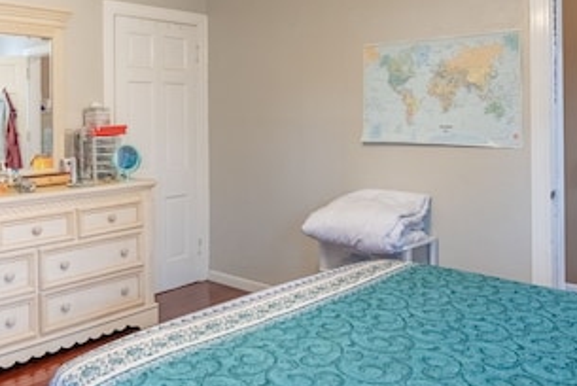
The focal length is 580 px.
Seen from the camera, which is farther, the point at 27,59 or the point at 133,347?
the point at 27,59

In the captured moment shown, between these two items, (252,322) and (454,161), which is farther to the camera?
(454,161)

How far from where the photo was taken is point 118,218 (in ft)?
11.2

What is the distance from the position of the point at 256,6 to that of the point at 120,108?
120cm

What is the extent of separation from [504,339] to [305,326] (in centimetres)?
53

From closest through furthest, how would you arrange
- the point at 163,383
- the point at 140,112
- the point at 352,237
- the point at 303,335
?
the point at 163,383 → the point at 303,335 → the point at 352,237 → the point at 140,112

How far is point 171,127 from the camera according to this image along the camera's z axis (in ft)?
13.8

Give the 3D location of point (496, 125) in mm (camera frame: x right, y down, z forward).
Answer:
(1046, -355, 3087)

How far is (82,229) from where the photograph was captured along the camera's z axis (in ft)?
10.6

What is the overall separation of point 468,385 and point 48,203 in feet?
7.74

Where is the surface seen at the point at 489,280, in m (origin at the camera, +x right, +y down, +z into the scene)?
(0.72, 0.31, 2.27)

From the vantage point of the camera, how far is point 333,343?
63.3 inches

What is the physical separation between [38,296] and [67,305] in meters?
0.20

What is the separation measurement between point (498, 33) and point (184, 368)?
2.41 metres

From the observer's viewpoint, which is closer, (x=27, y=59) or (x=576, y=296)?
(x=576, y=296)

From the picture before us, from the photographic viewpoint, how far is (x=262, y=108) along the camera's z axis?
161 inches

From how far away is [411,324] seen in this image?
178cm

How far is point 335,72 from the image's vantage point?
12.1 ft

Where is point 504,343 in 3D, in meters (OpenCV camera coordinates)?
(0.55, 0.38, 1.66)

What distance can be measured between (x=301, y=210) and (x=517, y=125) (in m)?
1.49

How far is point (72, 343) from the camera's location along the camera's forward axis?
3.28 m

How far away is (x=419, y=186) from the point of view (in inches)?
134

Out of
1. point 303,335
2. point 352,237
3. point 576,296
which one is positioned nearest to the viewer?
point 303,335
